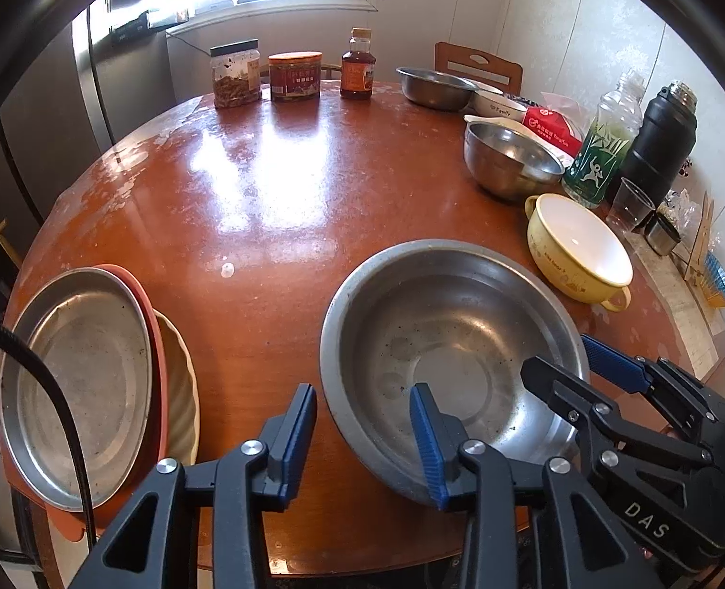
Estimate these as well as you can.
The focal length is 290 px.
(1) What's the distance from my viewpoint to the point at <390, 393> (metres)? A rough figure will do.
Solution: 0.15 m
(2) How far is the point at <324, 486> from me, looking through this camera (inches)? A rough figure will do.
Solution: 5 in
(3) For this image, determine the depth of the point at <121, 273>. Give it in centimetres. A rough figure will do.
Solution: 13 cm
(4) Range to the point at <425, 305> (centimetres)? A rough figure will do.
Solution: 18 cm
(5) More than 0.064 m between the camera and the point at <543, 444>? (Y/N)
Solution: Y
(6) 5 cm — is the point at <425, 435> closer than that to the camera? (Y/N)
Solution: N
